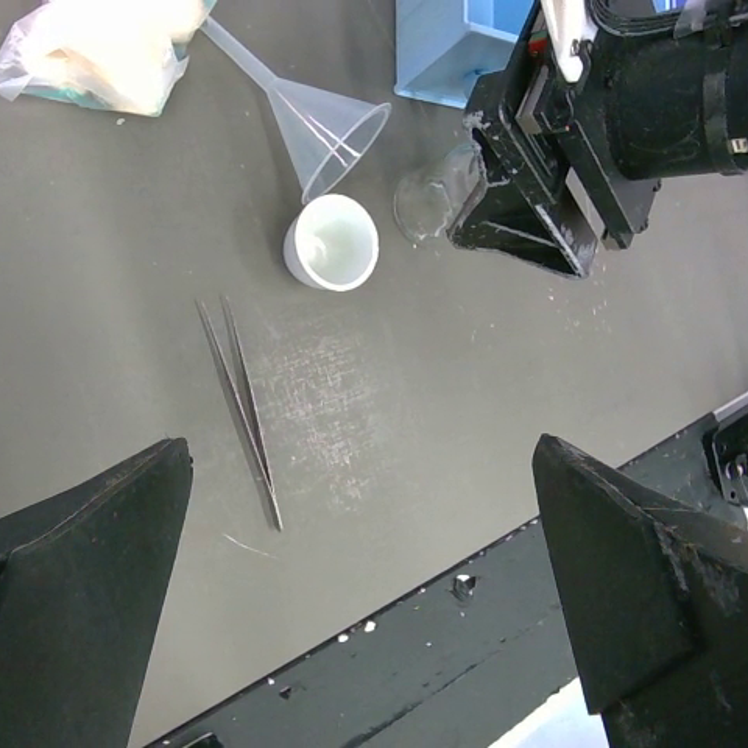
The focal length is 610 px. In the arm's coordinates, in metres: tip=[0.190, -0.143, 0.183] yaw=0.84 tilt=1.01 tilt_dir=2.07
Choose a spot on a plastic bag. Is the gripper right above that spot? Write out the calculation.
Plastic bag: pixel (114, 55)
Spot straight below the gripper: (201, 431)
Gap right in the picture ≈ -0.049 m
Gap up in the picture ≈ 0.156 m
Picture right, in the arm's axes = (cos(yaw), sin(yaw)) = (cos(0.84), sin(0.84)) = (0.667, 0.745)
Picture up, in the arm's axes = (-sin(yaw), cos(yaw)) = (-0.745, 0.667)
Move = gap right * picture right + gap up * picture up = -0.049 * (0.667, 0.745) + 0.156 * (-0.745, 0.667) = (-0.149, 0.068) m
Goal = tip + move = (0.190, -0.143) + (-0.149, 0.068) = (0.041, -0.075) m
Distance to move = sqrt((-0.149)^2 + 0.068^2) = 0.164 m
Lined up (within 0.02 m)? 0.164 >= 0.02, so no
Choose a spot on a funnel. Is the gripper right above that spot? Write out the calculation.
Funnel: pixel (328, 128)
Spot straight below the gripper: (201, 431)
Gap right in the picture ≈ 0.045 m
Gap up in the picture ≈ 0.142 m
Picture right, in the arm's axes = (cos(yaw), sin(yaw)) = (cos(0.84), sin(0.84)) = (0.667, 0.745)
Picture up, in the arm's axes = (-sin(yaw), cos(yaw)) = (-0.745, 0.667)
Move = gap right * picture right + gap up * picture up = 0.045 * (0.667, 0.745) + 0.142 * (-0.745, 0.667) = (-0.076, 0.128) m
Goal = tip + move = (0.190, -0.143) + (-0.076, 0.128) = (0.114, -0.015) m
Distance to move = sqrt((-0.076)^2 + 0.128^2) = 0.149 m
Lined up (within 0.02 m)? 0.149 >= 0.02, so no
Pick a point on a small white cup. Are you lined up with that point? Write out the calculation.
Small white cup: pixel (332, 242)
Spot straight below the gripper: (201, 431)
Gap right in the picture ≈ 0.062 m
Gap up in the picture ≈ 0.099 m
Picture right, in the arm's axes = (cos(yaw), sin(yaw)) = (cos(0.84), sin(0.84)) = (0.667, 0.745)
Picture up, in the arm's axes = (-sin(yaw), cos(yaw)) = (-0.745, 0.667)
Move = gap right * picture right + gap up * picture up = 0.062 * (0.667, 0.745) + 0.099 * (-0.745, 0.667) = (-0.032, 0.112) m
Goal = tip + move = (0.190, -0.143) + (-0.032, 0.112) = (0.158, -0.031) m
Distance to move = sqrt((-0.032)^2 + 0.112^2) = 0.116 m
Lined up (within 0.02 m)? 0.116 >= 0.02, so no
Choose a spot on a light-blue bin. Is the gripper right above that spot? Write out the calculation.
Light-blue bin: pixel (449, 39)
Spot straight below the gripper: (201, 431)
Gap right in the picture ≈ 0.105 m
Gap up in the picture ≈ 0.195 m
Picture right, in the arm's axes = (cos(yaw), sin(yaw)) = (cos(0.84), sin(0.84)) = (0.667, 0.745)
Picture up, in the arm's axes = (-sin(yaw), cos(yaw)) = (-0.745, 0.667)
Move = gap right * picture right + gap up * picture up = 0.105 * (0.667, 0.745) + 0.195 * (-0.745, 0.667) = (-0.075, 0.208) m
Goal = tip + move = (0.190, -0.143) + (-0.075, 0.208) = (0.115, 0.065) m
Distance to move = sqrt((-0.075)^2 + 0.208^2) = 0.221 m
Lined up (within 0.02 m)? 0.221 >= 0.02, so no
